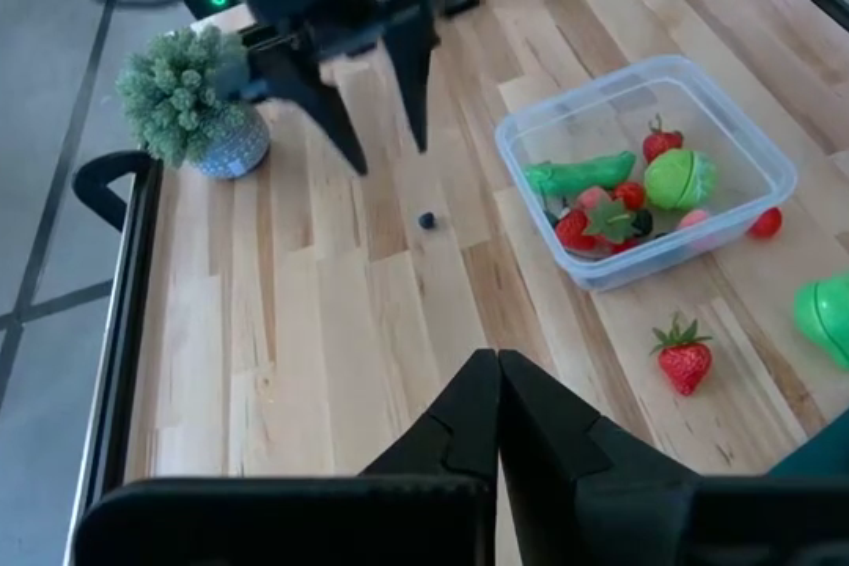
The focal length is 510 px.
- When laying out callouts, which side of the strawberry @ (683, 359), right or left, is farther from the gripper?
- Right.
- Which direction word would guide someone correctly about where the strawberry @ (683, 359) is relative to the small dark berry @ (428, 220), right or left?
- Right.
